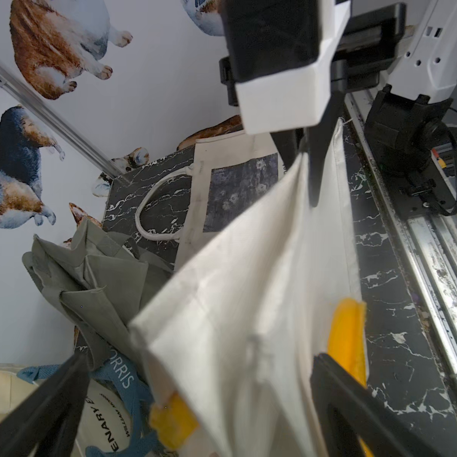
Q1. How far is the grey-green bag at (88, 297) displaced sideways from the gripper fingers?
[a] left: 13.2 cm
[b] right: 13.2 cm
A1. [a]

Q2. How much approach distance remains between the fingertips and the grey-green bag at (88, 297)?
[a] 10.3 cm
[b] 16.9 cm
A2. [b]

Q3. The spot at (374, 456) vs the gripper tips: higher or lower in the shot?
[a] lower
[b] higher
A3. [a]

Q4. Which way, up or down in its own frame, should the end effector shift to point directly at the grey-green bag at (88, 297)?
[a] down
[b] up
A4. [a]

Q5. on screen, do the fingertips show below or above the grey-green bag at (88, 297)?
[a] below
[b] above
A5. [a]

